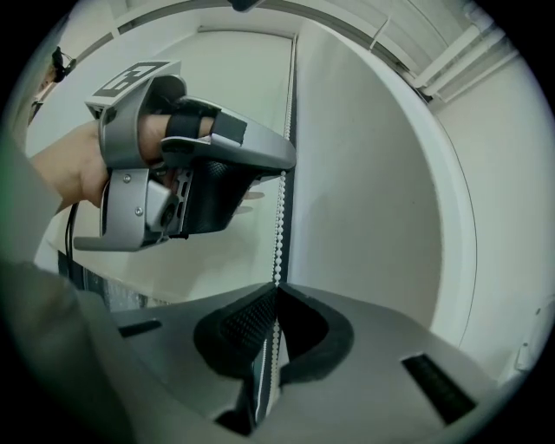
* **range to the black strap at x=195, y=131:** 0.076 m
* **pixel x=223, y=143 compared to pixel x=252, y=182, nearer:** Pixel x=223, y=143
* **farthest of pixel x=289, y=162 and pixel x=203, y=329:** Pixel x=289, y=162
* **extra camera distance pixel x=186, y=234 compared to pixel x=228, y=120:** 0.031 m
* **estimated depth of pixel x=287, y=261:** 0.242 m
